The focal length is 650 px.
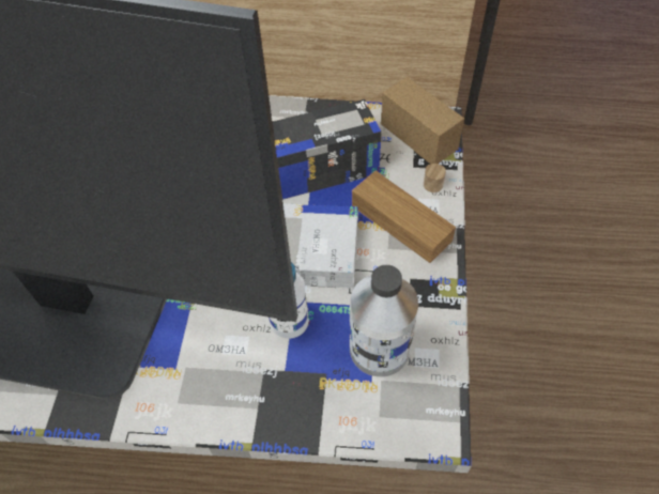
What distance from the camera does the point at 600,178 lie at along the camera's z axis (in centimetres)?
178.1

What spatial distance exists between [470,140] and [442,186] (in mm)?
1052

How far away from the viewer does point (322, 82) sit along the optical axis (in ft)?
3.718

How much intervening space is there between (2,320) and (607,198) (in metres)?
1.508

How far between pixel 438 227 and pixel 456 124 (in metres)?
0.155

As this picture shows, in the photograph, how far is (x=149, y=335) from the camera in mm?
758

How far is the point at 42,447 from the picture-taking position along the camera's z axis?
1404 mm

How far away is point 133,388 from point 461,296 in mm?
393

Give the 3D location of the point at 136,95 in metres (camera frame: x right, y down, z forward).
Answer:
(-0.124, -0.098, 0.428)

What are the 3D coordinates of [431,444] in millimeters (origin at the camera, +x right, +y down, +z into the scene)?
(109, 210, 686)

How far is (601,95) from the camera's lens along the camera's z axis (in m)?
1.963

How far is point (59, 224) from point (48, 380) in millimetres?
227

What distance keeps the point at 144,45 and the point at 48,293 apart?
44.4 centimetres

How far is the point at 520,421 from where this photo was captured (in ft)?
4.598

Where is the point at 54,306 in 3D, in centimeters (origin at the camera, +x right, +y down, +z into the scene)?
(-31.8, 6.9, 77.3)

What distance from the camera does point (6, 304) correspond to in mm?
784

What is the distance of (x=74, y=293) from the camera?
742 millimetres

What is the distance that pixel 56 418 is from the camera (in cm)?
71.5
